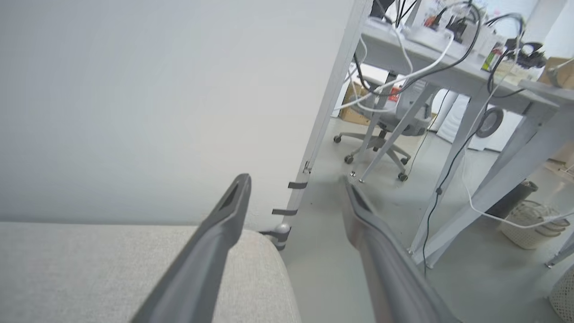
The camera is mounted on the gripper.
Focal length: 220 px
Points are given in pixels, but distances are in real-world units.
How far would I have to move to get from the spot at <365, 245> to the spot at <186, 94> in a straight line? No need to be exact.

422 millimetres

How far would I have to move to get from the spot at <70, 207> to the spot at <270, 66> in a straight line? No need to be exact.

564 millimetres

How far would I have to move to get from the spot at <115, 248> to the spot at <64, 291> in a straight line? No need to be exact.

79 millimetres

Work out how far the spot at <186, 94> is from the camera's viewpoint. No need to be exact.

407 millimetres

